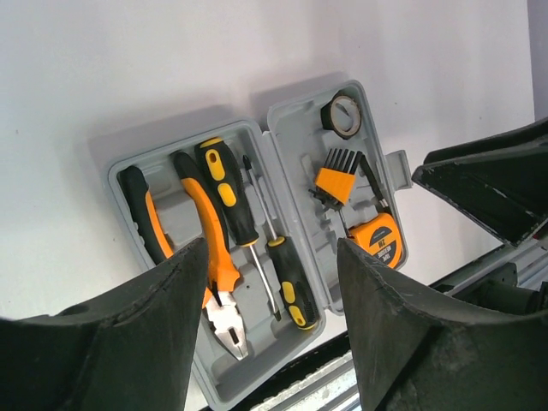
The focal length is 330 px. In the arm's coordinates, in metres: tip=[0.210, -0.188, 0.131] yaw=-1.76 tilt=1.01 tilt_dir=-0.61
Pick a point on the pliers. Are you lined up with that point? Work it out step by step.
Pliers: at (219, 303)
Going straight down, the gripper lands at: (194, 233)
Error right in the picture ~ 0.018 m
Error up in the picture ~ -0.052 m
Picture right, in the arm's axes = (cos(yaw), sin(yaw)) = (cos(-1.76), sin(-1.76)) = (-0.188, -0.982)
Picture up, in the arm's axes = (-sin(yaw), cos(yaw)) = (0.982, -0.188)
Move = error right * picture right + error up * picture up = 0.018 * (-0.188, -0.982) + (-0.052) * (0.982, -0.188) = (-0.054, -0.008) m
Target = tip + move = (0.210, -0.188) + (-0.054, -0.008) = (0.156, -0.196) m
Distance to move = sqrt((-0.054)**2 + (-0.008)**2) = 0.055 m
Lined up (within 0.02 m)? 0.055 >= 0.02, so no
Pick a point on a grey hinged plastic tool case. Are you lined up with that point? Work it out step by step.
Grey hinged plastic tool case: at (288, 153)
Going straight down, the gripper lands at: (194, 233)
Error right in the picture ~ 0.084 m
Error up in the picture ~ 0.064 m
Picture right, in the arm's axes = (cos(yaw), sin(yaw)) = (cos(-1.76), sin(-1.76)) = (-0.188, -0.982)
Picture up, in the arm's axes = (-sin(yaw), cos(yaw)) = (0.982, -0.188)
Move = error right * picture right + error up * picture up = 0.084 * (-0.188, -0.982) + 0.064 * (0.982, -0.188) = (0.047, -0.095) m
Target = tip + move = (0.210, -0.188) + (0.047, -0.095) = (0.257, -0.283) m
Distance to move = sqrt(0.047**2 + (-0.095)**2) = 0.106 m
Lined up (within 0.02 m)? 0.106 >= 0.02, so no
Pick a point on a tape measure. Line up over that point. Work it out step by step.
Tape measure: at (378, 235)
Going straight down, the gripper lands at: (194, 233)
Error right in the picture ~ 0.184 m
Error up in the picture ~ -0.011 m
Picture right, in the arm's axes = (cos(yaw), sin(yaw)) = (cos(-1.76), sin(-1.76)) = (-0.188, -0.982)
Picture up, in the arm's axes = (-sin(yaw), cos(yaw)) = (0.982, -0.188)
Move = error right * picture right + error up * picture up = 0.184 * (-0.188, -0.982) + (-0.011) * (0.982, -0.188) = (-0.045, -0.179) m
Target = tip + move = (0.210, -0.188) + (-0.045, -0.179) = (0.165, -0.367) m
Distance to move = sqrt((-0.045)**2 + (-0.179)**2) = 0.185 m
Lined up before moving (within 0.02 m)? 0.185 >= 0.02, so no
